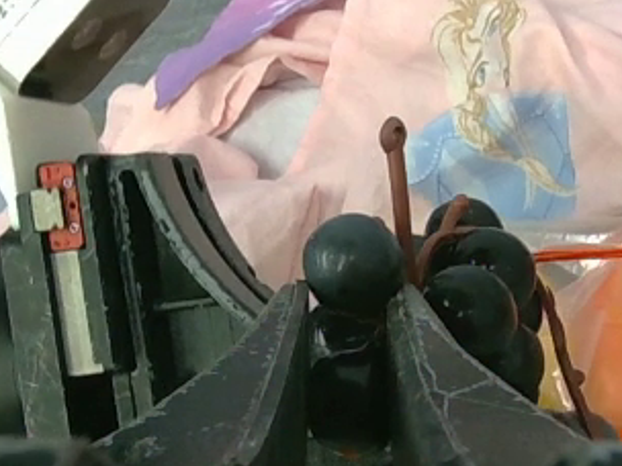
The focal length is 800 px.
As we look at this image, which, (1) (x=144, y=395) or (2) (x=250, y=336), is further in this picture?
(1) (x=144, y=395)

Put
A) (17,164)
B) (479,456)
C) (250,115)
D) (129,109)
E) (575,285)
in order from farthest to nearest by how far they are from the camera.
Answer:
(129,109), (250,115), (575,285), (17,164), (479,456)

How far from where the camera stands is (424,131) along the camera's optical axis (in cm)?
36.1

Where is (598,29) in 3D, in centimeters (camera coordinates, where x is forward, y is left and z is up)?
(32.9, -12.2, 8.6)

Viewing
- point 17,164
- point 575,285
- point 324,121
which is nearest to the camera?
point 17,164

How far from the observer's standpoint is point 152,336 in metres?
0.19

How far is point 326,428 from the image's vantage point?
0.429 feet

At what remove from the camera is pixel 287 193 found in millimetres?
382

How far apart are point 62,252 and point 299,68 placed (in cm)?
30.2

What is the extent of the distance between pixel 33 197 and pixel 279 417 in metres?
0.11

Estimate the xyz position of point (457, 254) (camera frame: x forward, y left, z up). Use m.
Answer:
(0.157, -0.029, -0.004)

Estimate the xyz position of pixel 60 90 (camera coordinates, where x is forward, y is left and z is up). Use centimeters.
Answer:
(19.9, 6.2, 3.5)

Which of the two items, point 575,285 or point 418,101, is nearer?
point 575,285

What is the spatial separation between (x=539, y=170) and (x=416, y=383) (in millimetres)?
269

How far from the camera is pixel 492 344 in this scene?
0.14 meters

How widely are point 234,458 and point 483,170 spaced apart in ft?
0.97

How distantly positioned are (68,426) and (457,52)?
0.27m

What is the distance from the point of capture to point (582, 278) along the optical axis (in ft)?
0.91

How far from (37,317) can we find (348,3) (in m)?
0.31

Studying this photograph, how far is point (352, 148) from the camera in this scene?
1.405 ft

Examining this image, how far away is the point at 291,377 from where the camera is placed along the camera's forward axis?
10.1 centimetres

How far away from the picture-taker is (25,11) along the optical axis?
0.606 feet
